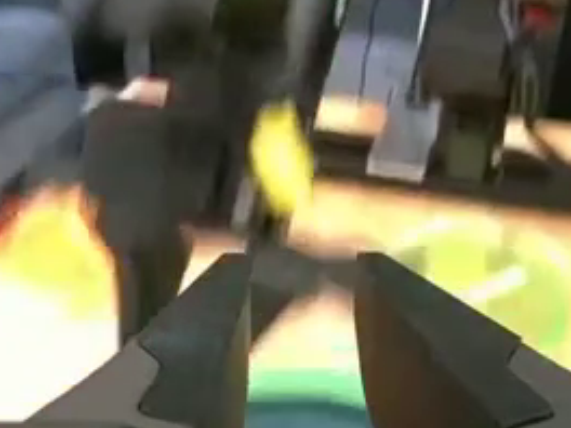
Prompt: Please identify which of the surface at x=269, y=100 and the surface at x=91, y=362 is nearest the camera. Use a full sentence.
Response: Between the surface at x=269, y=100 and the surface at x=91, y=362, the lens is nearest to the surface at x=269, y=100.

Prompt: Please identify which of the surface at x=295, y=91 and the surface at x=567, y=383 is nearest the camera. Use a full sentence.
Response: Between the surface at x=295, y=91 and the surface at x=567, y=383, the lens is nearest to the surface at x=567, y=383.

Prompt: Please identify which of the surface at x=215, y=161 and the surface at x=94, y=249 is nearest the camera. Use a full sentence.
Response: Between the surface at x=215, y=161 and the surface at x=94, y=249, the lens is nearest to the surface at x=215, y=161.

